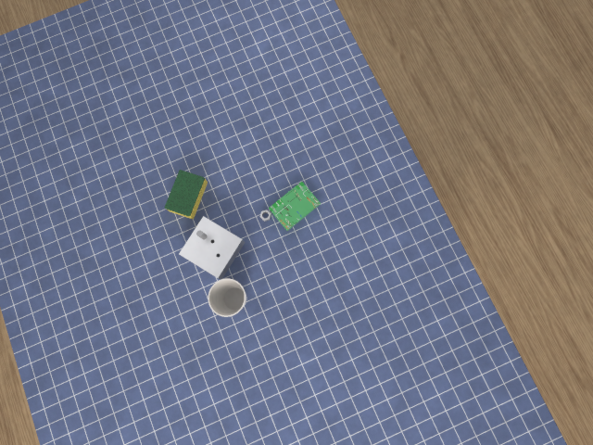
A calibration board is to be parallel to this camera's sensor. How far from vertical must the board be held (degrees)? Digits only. 79
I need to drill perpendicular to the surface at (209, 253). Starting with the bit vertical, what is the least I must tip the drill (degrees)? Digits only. 0
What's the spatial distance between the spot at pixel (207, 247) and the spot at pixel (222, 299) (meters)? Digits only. 0.139
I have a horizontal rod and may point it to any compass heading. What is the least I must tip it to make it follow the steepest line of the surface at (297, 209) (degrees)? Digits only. 0
